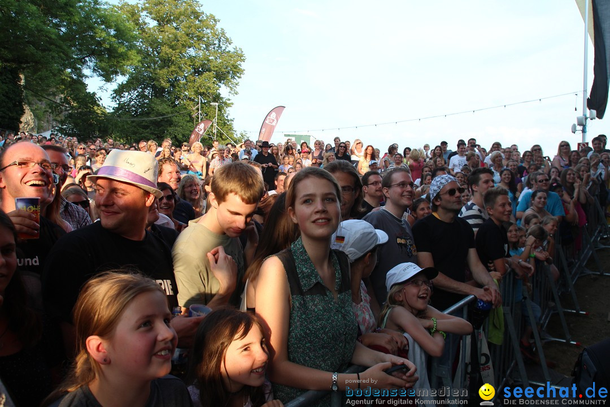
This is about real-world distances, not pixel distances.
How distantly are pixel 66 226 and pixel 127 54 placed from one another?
110 ft

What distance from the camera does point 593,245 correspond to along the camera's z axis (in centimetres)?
972

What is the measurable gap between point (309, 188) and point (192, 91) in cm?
4327

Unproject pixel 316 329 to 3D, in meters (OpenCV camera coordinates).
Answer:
(0.05, 0.60, 2.11)

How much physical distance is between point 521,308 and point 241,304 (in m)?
4.45

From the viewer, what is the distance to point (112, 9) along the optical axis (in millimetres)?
31203

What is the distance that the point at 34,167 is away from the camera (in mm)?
2539

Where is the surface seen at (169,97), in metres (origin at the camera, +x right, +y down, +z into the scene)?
(-13.24, -10.32, 42.78)

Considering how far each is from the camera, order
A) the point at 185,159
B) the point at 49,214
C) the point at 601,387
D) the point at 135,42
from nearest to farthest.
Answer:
the point at 601,387, the point at 49,214, the point at 185,159, the point at 135,42

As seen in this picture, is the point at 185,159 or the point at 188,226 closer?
the point at 188,226

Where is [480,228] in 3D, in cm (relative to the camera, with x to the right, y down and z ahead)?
(197, 28, 490)

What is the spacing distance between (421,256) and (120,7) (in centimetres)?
4743

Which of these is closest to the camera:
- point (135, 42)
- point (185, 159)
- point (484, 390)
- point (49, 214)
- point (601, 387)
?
point (601, 387)

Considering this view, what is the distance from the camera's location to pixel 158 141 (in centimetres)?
4059

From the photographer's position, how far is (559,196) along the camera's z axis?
8.20 meters

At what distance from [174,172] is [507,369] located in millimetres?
4506

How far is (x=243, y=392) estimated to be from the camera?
2.03m

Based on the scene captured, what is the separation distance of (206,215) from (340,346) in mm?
1165

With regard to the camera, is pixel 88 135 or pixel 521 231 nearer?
pixel 521 231

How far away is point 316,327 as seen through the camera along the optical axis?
2.11 meters

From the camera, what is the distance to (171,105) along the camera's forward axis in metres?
42.7

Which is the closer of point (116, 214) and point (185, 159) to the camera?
point (116, 214)

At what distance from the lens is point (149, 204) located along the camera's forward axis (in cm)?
243
